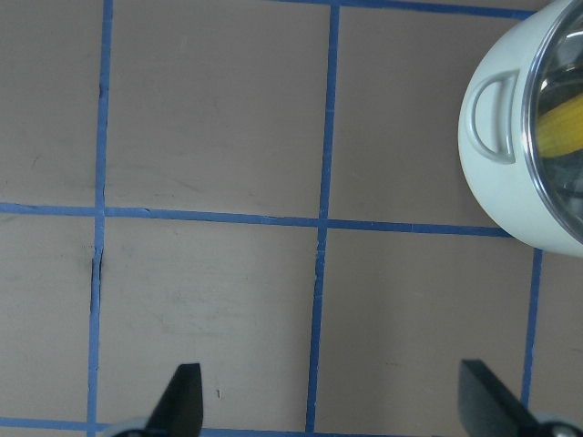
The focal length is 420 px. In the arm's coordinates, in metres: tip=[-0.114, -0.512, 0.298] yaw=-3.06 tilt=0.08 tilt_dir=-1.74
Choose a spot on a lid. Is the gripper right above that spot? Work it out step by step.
Lid: pixel (563, 123)
Going straight down, the gripper lands at: (300, 263)
Error right in the image ≈ 0.238 m
Error up in the image ≈ 0.135 m
Image right, in the arm's axes = (cos(yaw), sin(yaw)) = (cos(-3.06), sin(-3.06)) = (-0.997, -0.082)
Image up, in the arm's axes = (-sin(yaw), cos(yaw)) = (0.082, -0.997)
Move = error right · image right + error up · image up = 0.238 · (-0.997, -0.082) + 0.135 · (0.082, -0.997) = (-0.226, -0.154) m
Target = tip + move = (-0.114, -0.512) + (-0.226, -0.154) = (-0.340, -0.666) m
Distance to move = √((-0.226)² + (-0.154)²) = 0.273 m
Lined up (within 0.02 m)? 0.273 ≥ 0.02, so no
